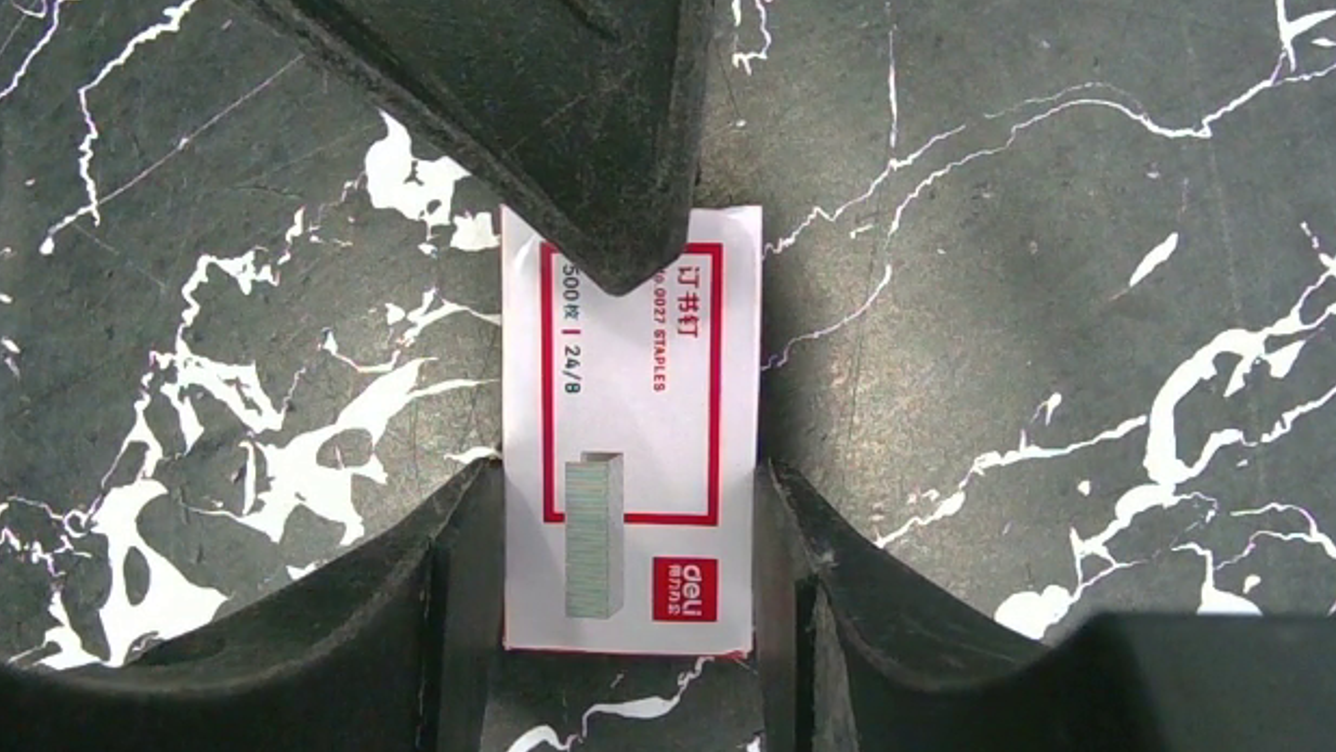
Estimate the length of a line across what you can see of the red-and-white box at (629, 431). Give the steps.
Real size ≈ 3.7 cm
Endpoints: (505, 431), (754, 431)
Size in pixels = 754 - 505 = 249 px
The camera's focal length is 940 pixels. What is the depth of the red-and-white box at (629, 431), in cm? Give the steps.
Distance from the camera = focal length × real size / size in pixels = 940 × 3.7 / 249 = 14.0 cm
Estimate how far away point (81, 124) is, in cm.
14.9
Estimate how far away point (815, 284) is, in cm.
14.9
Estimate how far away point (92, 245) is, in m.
0.151
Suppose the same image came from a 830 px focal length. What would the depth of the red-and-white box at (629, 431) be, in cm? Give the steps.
Distance from the camera = focal length × real size / size in pixels = 830 × 3.7 / 249 = 12.3 cm
